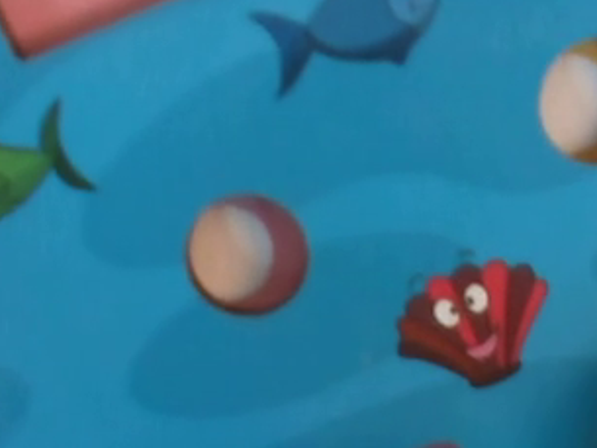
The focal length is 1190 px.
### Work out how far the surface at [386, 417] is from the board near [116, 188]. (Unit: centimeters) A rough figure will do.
They're about 4 centimetres apart.

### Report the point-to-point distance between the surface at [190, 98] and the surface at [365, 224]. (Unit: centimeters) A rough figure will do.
Best guess: 2 centimetres.

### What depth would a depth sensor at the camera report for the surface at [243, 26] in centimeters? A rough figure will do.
12 centimetres or so.

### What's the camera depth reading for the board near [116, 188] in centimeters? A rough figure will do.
It's roughly 12 centimetres from the lens.

